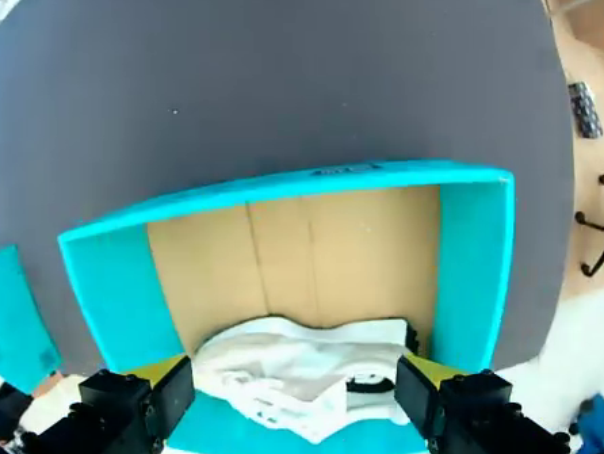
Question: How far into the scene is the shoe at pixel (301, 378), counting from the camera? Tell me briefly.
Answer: About 257 millimetres.

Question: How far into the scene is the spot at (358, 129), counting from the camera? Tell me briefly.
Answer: About 286 millimetres.

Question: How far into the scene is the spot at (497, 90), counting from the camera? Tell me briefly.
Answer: About 253 millimetres.

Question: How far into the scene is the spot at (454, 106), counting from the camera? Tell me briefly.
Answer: About 267 millimetres.

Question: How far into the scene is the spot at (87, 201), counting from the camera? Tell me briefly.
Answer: About 336 millimetres.

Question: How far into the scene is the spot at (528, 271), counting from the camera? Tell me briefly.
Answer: About 303 millimetres.

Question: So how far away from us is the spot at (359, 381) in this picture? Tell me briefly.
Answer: The depth is 303 millimetres.

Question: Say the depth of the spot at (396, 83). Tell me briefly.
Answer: The depth is 269 millimetres.

